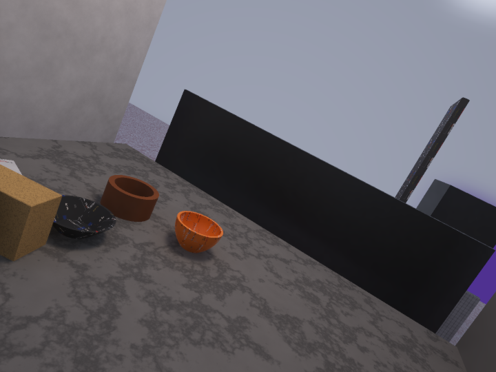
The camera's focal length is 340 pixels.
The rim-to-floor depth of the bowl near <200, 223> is 48 mm.
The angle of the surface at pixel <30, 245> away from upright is 0 degrees.
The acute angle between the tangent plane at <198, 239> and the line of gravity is 9 degrees.
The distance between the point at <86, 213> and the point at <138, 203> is 92 mm.
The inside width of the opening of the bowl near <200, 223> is 83 mm.
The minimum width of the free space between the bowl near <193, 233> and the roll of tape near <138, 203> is 54 mm.
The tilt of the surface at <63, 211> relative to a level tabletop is 46 degrees.
